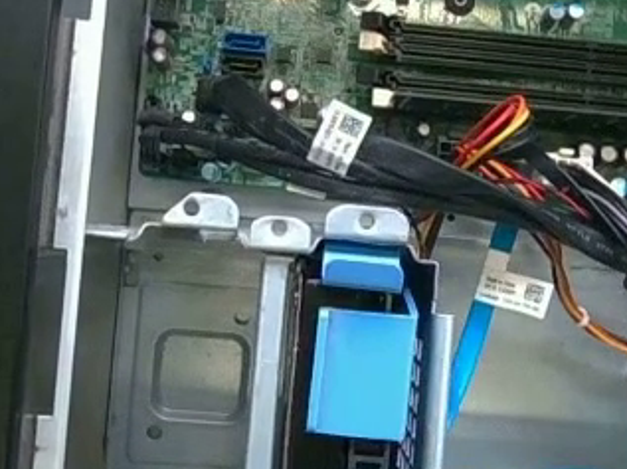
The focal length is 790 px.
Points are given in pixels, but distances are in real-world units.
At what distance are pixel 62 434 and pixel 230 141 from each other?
120 mm

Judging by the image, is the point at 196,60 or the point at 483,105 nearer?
the point at 483,105

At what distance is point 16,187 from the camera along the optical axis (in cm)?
14.4

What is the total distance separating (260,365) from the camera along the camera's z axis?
0.546 ft

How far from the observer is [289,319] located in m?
0.17

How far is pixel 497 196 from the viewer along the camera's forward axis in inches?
9.25

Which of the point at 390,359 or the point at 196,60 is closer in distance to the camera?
the point at 390,359

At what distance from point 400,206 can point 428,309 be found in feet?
0.24

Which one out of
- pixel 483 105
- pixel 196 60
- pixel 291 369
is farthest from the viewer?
pixel 196 60

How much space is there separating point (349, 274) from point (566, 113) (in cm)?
15.1

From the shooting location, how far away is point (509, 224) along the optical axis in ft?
0.81

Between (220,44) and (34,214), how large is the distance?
0.557ft

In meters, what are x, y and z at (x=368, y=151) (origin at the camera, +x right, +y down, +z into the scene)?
(0.016, -0.025, 0.231)

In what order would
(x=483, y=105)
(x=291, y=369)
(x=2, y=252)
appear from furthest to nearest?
(x=483, y=105)
(x=291, y=369)
(x=2, y=252)

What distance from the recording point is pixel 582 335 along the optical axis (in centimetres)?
32.3

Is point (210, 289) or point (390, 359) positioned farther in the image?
point (210, 289)

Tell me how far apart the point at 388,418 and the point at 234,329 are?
6.30 inches

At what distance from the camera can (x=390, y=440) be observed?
16.5 centimetres

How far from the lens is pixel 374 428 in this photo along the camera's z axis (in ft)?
0.54

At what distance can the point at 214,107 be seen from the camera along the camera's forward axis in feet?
0.87

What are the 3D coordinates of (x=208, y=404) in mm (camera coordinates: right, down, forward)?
(-42, 68, 316)

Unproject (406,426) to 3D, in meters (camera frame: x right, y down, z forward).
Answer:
(0.020, 0.041, 0.170)
